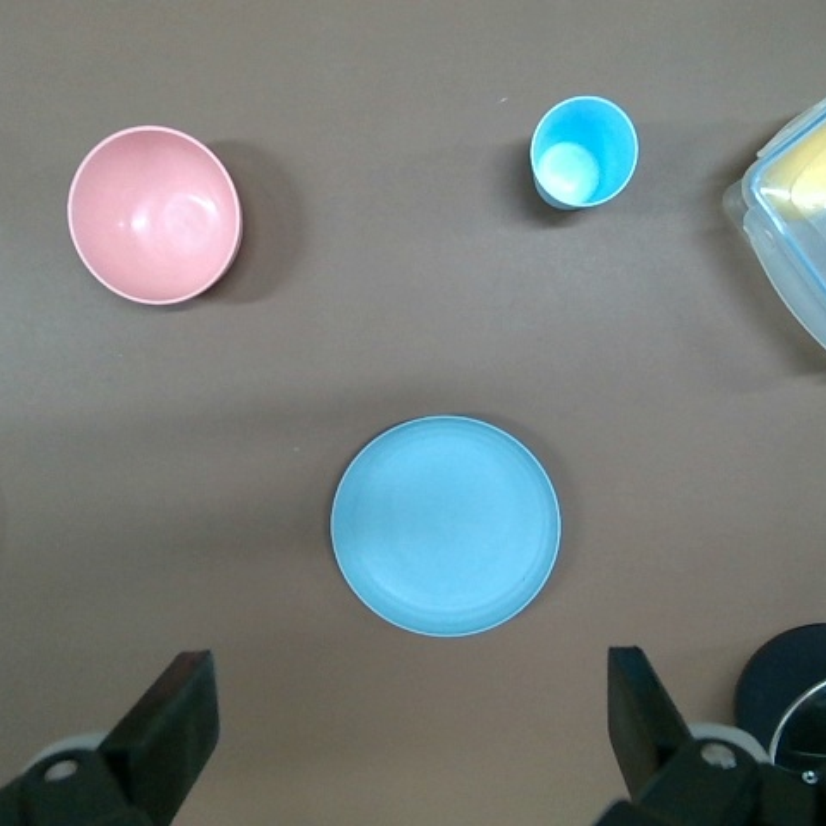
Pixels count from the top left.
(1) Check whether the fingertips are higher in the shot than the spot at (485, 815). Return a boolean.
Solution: true
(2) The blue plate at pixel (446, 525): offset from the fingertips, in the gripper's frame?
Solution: right by 0.4 centimetres, down by 9.0 centimetres and forward by 43.0 centimetres
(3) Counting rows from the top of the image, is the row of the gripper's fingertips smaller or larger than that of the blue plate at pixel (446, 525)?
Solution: larger
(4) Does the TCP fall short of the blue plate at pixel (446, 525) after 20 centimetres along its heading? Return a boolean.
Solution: true
